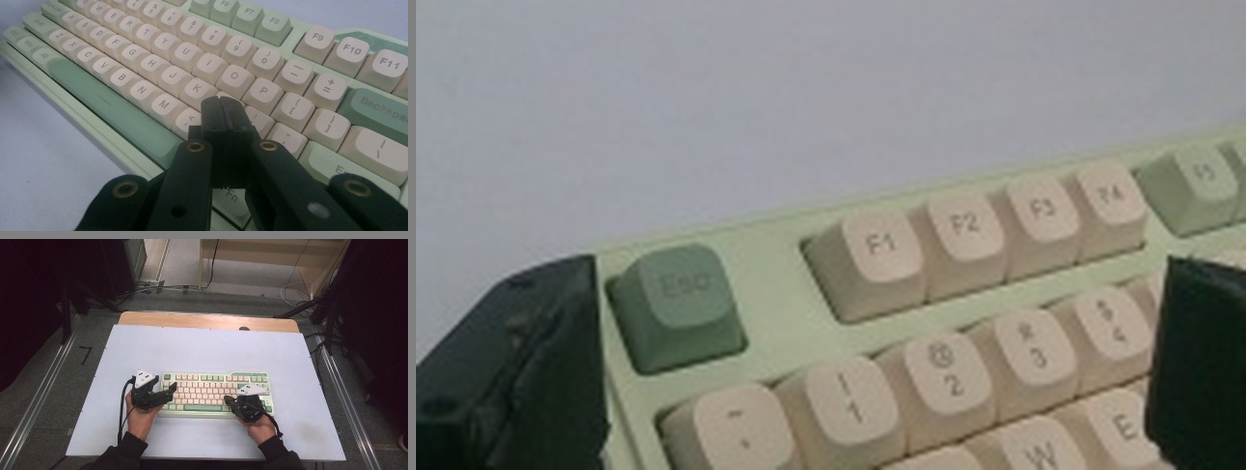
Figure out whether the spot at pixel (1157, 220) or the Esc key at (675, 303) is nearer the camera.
The Esc key at (675, 303)

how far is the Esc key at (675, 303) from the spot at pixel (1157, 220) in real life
Roughly 11.4 cm

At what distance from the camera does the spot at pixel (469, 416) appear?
Roughly 6.6 cm

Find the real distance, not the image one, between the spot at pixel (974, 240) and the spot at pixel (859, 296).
Roughly 2.6 cm

